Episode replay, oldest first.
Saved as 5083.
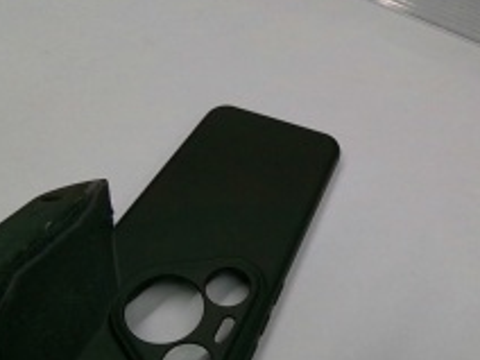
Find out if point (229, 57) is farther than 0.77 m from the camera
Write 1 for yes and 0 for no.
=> 0
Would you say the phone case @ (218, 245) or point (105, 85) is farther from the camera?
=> point (105, 85)
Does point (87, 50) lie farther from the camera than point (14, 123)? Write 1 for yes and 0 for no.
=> 1
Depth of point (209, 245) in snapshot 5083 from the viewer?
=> roughly 0.213 m
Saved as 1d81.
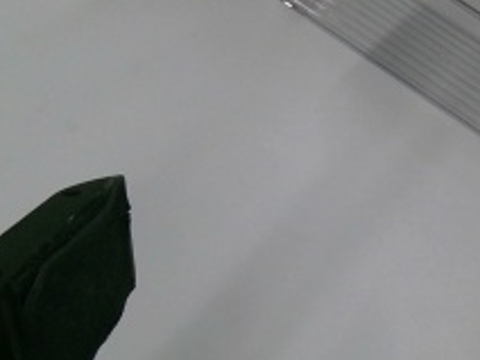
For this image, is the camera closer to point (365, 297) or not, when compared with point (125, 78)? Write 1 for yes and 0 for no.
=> 1
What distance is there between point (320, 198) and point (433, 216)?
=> roughly 0.070 m
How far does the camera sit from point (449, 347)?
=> roughly 0.238 m
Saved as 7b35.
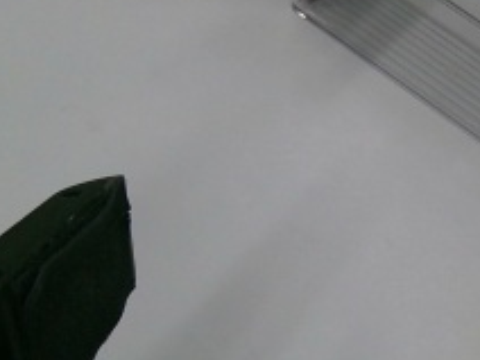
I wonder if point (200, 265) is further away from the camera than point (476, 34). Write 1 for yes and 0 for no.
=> 0
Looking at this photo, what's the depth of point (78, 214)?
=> roughly 0.084 m
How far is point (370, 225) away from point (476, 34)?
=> roughly 0.230 m
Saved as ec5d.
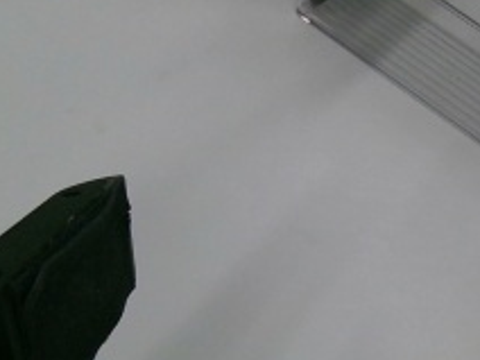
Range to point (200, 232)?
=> roughly 0.264 m
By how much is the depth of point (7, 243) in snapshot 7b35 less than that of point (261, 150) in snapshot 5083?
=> 0.181 m
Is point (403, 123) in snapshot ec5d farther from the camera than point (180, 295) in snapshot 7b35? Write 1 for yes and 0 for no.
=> 1
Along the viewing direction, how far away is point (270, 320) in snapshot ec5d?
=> roughly 0.242 m
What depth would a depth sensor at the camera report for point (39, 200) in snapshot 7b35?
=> roughly 0.259 m
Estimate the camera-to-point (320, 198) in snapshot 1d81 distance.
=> roughly 0.277 m
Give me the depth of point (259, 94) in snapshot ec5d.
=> roughly 0.327 m
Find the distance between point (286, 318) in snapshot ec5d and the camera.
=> roughly 0.244 m
